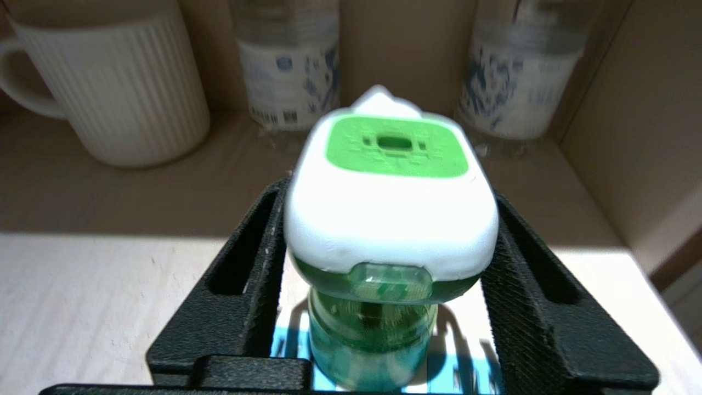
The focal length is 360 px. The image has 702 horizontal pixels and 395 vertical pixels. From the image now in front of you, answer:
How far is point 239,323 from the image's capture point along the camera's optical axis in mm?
69

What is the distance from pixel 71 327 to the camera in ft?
0.540

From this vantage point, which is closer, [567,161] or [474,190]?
[474,190]

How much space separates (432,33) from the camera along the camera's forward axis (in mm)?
258

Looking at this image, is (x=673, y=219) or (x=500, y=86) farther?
(x=500, y=86)

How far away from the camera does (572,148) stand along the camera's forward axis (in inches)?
10.04

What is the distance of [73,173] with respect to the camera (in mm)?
235

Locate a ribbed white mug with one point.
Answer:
(120, 98)

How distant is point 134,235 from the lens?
0.203 metres

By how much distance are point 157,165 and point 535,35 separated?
0.834 ft

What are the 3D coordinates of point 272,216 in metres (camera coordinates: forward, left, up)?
(0.097, 0.021, -0.004)

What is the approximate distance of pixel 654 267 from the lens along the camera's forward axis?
7.28 inches

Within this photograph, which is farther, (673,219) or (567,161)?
(567,161)

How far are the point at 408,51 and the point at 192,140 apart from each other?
0.172 m

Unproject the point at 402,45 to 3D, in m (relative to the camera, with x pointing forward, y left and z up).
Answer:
(0.265, -0.039, 0.117)

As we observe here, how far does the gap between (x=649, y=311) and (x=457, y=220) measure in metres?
0.166

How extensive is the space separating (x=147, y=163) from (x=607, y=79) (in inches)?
12.06

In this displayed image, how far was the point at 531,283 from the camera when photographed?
3.06 inches
